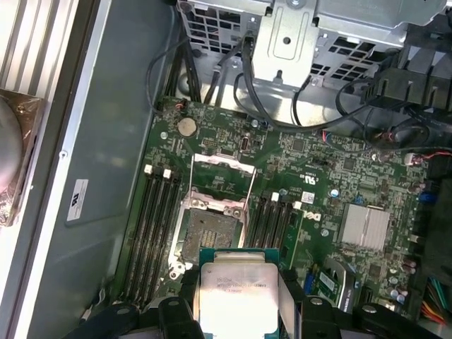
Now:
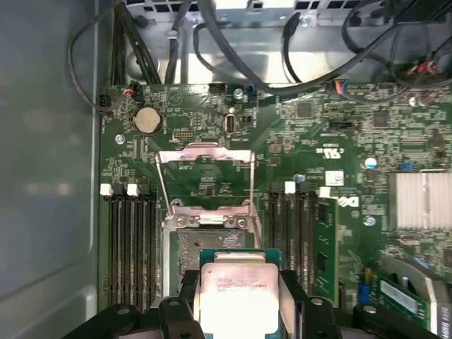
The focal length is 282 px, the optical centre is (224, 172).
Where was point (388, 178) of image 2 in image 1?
[344, 206]
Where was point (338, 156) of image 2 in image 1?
[314, 183]
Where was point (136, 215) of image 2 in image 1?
[164, 191]
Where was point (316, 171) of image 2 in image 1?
[296, 189]
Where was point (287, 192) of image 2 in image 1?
[272, 199]
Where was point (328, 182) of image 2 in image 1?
[302, 199]
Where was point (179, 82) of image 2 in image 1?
[214, 103]
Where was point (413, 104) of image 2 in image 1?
[374, 159]
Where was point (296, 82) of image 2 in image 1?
[297, 125]
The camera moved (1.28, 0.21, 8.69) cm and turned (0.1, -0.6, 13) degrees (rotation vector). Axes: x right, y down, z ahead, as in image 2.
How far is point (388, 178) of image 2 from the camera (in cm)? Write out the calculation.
Same point in image 1: (344, 206)
Lens distortion: small
With the camera's turn undone = (344, 206) rotated by (-0.1, 0.6, -13) degrees = (352, 178)
Disparity in x = 352 − 388 = -36 px
Pixels from centre = 352 − 224 = 128 px
Depth = (focal length × move right − pixels from centre × move ahead) / disparity = (282 × 1.28 − 128 × 8.69) / (-36) = (360.96 − 1112.32) / (-36) = -751.36 / (-36) = 20.9 cm
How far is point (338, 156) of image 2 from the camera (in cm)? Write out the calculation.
Same point in image 1: (314, 183)
Lens distortion: small
With the camera's turn undone = (314, 183) rotated by (-0.1, 0.6, -13) degrees = (317, 163)
Disparity in x = 317 − 338 = -21 px
Pixels from centre = 317 − 224 = 93 px
Depth = (focal length × move right − pixels from centre × move ahead) / disparity = (282 × 1.28 − 93 × 8.69) / (-21) = (360.96 − 808.17) / (-21) = -447.21 / (-21) = 21.3 cm
